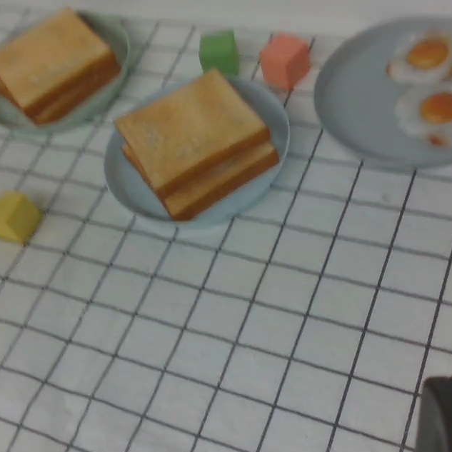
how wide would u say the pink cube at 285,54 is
5.2 centimeters
